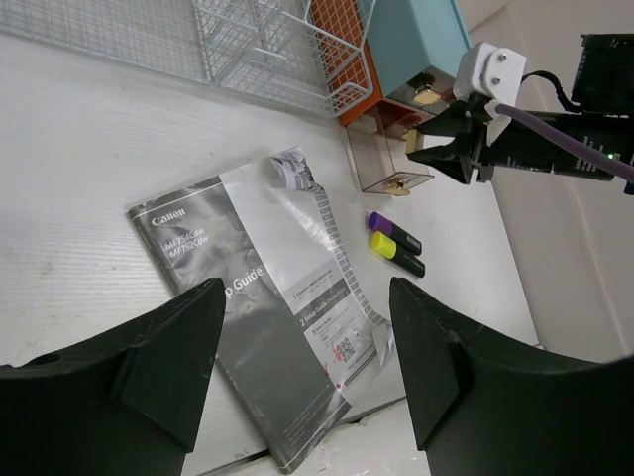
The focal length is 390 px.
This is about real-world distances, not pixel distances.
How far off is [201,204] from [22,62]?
6.57 inches

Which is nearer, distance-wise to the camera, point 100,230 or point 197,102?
point 100,230

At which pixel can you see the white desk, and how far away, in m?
[80, 149], 0.301 m

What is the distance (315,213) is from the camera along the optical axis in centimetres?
40.9

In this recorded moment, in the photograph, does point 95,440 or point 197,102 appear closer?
point 95,440

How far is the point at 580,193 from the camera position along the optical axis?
29.58 inches

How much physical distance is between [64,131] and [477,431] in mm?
344

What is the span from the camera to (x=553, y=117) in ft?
1.150

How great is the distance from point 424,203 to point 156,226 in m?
0.441

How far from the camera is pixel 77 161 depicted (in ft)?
0.976

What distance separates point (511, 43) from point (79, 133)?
89.6cm

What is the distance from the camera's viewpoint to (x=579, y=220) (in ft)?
2.446

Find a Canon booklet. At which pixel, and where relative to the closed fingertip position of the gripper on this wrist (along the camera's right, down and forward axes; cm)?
[249, 328], offset (-5.6, 5.9, 19.3)

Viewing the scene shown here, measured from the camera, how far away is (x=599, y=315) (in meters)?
0.717

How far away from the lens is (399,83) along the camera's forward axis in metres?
0.465

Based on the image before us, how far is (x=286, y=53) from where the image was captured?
0.509 meters

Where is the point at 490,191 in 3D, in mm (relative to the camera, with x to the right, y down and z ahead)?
(371, -113, 838)

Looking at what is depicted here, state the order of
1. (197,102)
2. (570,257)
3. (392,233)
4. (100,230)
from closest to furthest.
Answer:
(100,230), (197,102), (392,233), (570,257)

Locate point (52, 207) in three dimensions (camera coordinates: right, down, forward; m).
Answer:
(-0.193, -0.026, 0.277)
